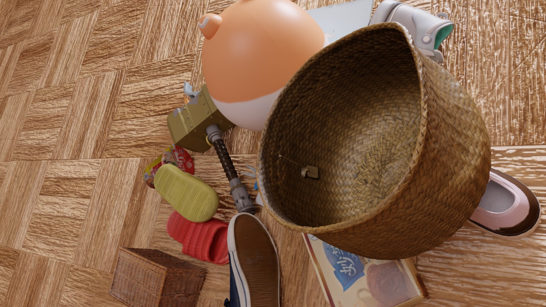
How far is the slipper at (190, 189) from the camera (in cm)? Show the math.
Opposite edges: (156, 171), (214, 214)
Physical size across the view ~ 16.7 cm
Size in the image = sqrt((214 - 156)**2 + (214 - 171)**2) = 72 px
Focal length ~ 390 px
Depth = focal length * physical size / size in the image = 390 * 16.7 / 72 = 90.5 cm
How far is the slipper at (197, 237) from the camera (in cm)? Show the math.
Opposite edges: (166, 232), (227, 232)
Physical size across the view ~ 14.0 cm
Size in the image = 227 - 166 = 61 px
Depth = focal length * physical size / size in the image = 390 * 14.0 / 61 = 89.5 cm
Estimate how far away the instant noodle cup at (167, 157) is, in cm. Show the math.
Opposite edges: (143, 176), (192, 159)
Physical size across the view ~ 13.6 cm
Size in the image = sqrt((192 - 143)**2 + (176 - 159)**2) = 52 px
Depth = focal length * physical size / size in the image = 390 * 13.6 / 52 = 102.0 cm
